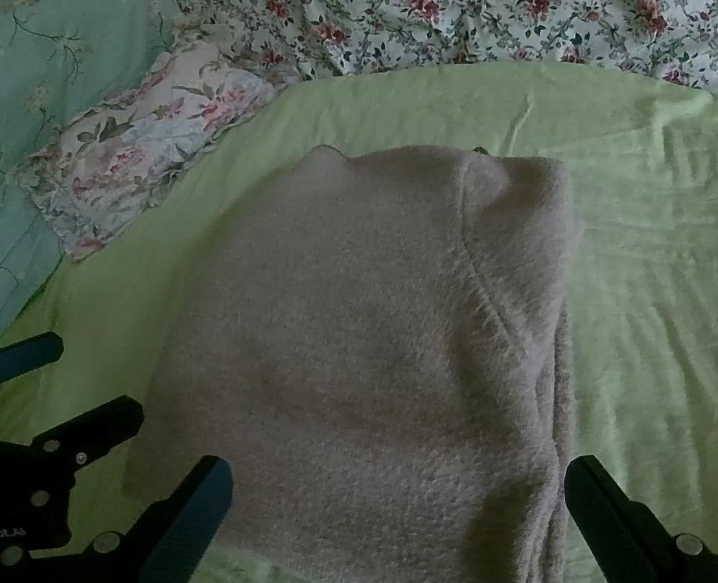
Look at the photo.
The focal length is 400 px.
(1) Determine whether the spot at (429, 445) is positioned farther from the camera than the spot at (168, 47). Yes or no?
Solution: no
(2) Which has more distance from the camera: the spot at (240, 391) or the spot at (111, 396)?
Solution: spot at (111, 396)
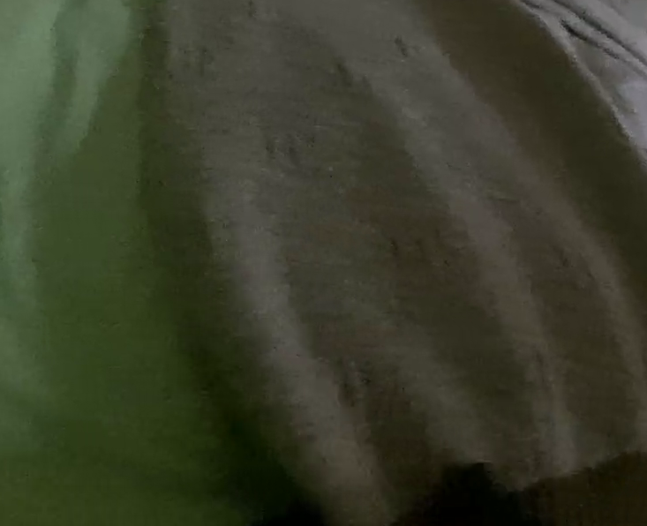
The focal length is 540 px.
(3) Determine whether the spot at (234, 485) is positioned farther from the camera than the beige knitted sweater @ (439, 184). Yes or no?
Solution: no
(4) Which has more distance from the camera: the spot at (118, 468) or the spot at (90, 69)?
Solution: spot at (90, 69)
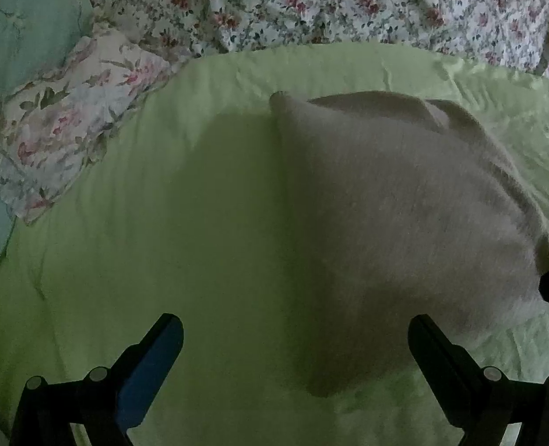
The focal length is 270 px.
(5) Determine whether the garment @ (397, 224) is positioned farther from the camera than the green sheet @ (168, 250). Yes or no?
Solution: no
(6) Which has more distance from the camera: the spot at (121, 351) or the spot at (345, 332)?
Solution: spot at (121, 351)
